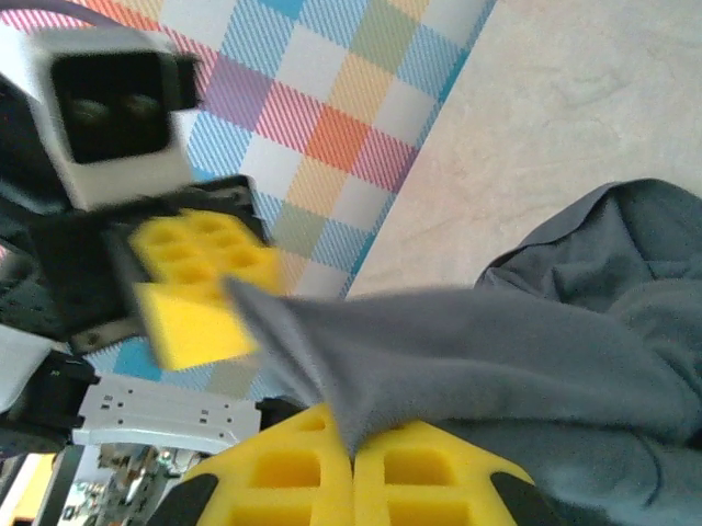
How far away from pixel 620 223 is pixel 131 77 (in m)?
0.33

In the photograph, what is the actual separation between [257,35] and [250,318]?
625 millimetres

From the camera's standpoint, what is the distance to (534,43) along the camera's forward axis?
20.10 inches

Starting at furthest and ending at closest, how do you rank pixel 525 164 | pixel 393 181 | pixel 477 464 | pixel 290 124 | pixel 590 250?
pixel 393 181
pixel 290 124
pixel 525 164
pixel 590 250
pixel 477 464

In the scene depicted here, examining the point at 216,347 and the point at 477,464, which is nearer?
the point at 477,464

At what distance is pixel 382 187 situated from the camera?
2.536ft

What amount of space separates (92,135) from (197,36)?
544 mm

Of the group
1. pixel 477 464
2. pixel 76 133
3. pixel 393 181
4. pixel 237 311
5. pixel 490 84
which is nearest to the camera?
pixel 477 464

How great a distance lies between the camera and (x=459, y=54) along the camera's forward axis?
2.315 feet

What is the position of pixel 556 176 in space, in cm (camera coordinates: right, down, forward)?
(20.3, -8.4, 41.3)

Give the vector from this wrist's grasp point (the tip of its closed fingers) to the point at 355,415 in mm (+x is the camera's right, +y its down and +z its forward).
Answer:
(0, -8, -17)

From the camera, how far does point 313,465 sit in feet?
0.23

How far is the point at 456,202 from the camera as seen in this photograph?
0.56m

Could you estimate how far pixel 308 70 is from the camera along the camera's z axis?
2.178 feet

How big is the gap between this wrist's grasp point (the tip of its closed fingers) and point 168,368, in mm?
87

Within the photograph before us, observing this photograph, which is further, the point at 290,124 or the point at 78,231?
the point at 290,124

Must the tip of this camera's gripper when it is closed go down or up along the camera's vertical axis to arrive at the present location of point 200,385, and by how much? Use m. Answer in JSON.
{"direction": "down", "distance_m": 0.205}

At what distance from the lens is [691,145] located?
0.31 m

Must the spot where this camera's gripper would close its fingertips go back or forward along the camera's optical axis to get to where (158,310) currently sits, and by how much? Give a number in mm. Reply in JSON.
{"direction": "forward", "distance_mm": 44}

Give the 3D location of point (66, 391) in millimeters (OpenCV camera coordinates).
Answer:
(-291, 133, 444)

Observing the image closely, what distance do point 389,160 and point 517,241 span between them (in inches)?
14.55

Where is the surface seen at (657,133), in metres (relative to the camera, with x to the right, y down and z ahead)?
(0.243, -0.103, 0.333)

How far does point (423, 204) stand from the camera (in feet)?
2.07

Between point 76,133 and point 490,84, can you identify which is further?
point 490,84

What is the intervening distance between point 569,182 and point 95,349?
0.40m

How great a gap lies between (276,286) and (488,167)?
0.43m

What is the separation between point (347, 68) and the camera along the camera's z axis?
0.68 m
